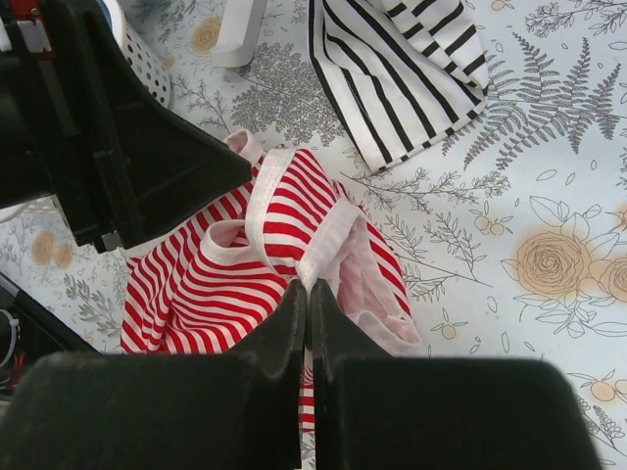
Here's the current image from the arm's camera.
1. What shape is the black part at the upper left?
Roughly triangular, with a blunt tip
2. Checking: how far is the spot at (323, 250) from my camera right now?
The spot at (323, 250) is at a depth of 15.6 cm.
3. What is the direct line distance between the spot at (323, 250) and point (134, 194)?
The vector from the spot at (323, 250) to point (134, 194) has a length of 8.6 cm.
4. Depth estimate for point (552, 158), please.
In camera coordinates, point (552, 158) has a depth of 24.8 cm.
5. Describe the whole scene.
A black gripper is over a crumpled red and white striped cloth on a surface printed with flowers and ferns. A black and white striped cloth lies near the top. Part of a white container with holes shows at the upper left, next to a white object with rounded corners.
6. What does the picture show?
A black gripper at a red and white striped cloth on a floral-patterned surface, with a black and white striped cloth nearby.
